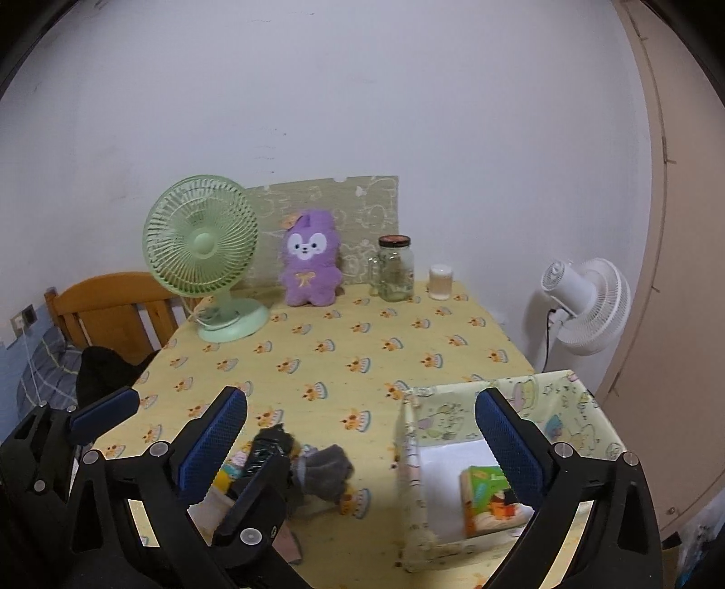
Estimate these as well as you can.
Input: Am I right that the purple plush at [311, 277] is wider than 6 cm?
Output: Yes
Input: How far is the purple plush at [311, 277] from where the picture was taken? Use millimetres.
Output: 605 mm
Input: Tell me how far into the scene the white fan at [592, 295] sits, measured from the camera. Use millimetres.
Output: 556 mm
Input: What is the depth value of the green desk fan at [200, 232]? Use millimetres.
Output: 381 mm
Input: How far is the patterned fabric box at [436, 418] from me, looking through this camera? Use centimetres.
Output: 25.5 cm
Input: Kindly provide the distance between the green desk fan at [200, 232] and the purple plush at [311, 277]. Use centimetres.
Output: 27.3 cm
